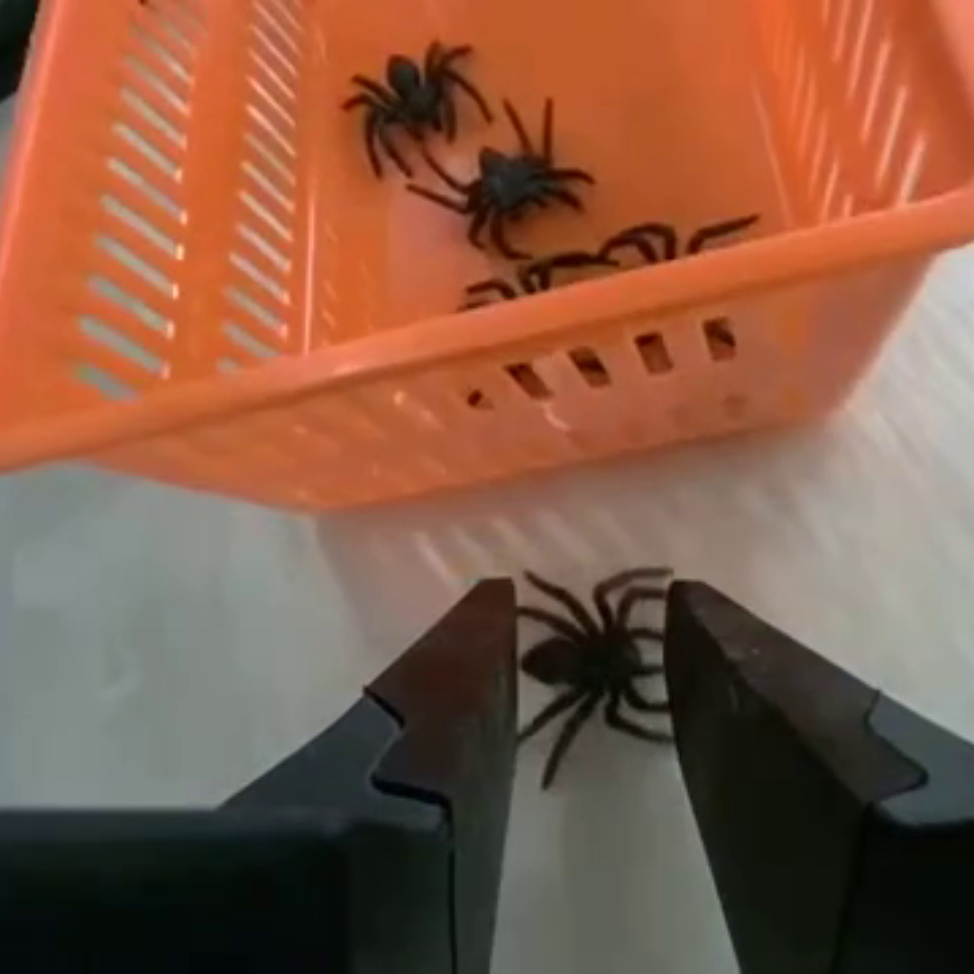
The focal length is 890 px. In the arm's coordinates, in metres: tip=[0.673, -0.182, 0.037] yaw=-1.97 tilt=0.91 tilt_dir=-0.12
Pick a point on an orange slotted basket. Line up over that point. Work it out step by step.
Orange slotted basket: pixel (477, 407)
Going straight down, the gripper lands at: (637, 670)
Offset right in the image ~ -0.009 m
Offset up in the image ~ 0.020 m
Image right, in the arm's axes = (cos(yaw), sin(yaw)) = (cos(-1.97), sin(-1.97)) = (-0.389, -0.921)
Image up, in the arm's axes = (-sin(yaw), cos(yaw)) = (0.921, -0.389)
Move = offset right * image right + offset up * image up = -0.009 * (-0.389, -0.921) + 0.020 * (0.921, -0.389) = (0.022, 0.001) m
New position = tip + move = (0.673, -0.182) + (0.022, 0.001) = (0.695, -0.181) m
Length of the move = sqrt(0.022**2 + 0.001**2) = 0.022 m
Lined up before moving (within 0.02 m)? 0.022 >= 0.02, so no
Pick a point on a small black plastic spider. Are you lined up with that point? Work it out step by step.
Small black plastic spider: pixel (596, 658)
Going straight down, the gripper lands at: (637, 670)
Offset right in the image ~ -0.005 m
Offset up in the image ~ 0.002 m
Image right, in the arm's axes = (cos(yaw), sin(yaw)) = (cos(-1.97), sin(-1.97)) = (-0.389, -0.921)
Image up, in the arm's axes = (-sin(yaw), cos(yaw)) = (0.921, -0.389)
Move = offset right * image right + offset up * image up = -0.005 * (-0.389, -0.921) + 0.002 * (0.921, -0.389) = (0.004, 0.004) m
New position = tip + move = (0.673, -0.182) + (0.004, 0.004) = (0.677, -0.178) m
Length of the move = sqrt(0.004**2 + 0.004**2) = 0.006 m
Lined up (within 0.02 m)? 0.006 < 0.02, so yes
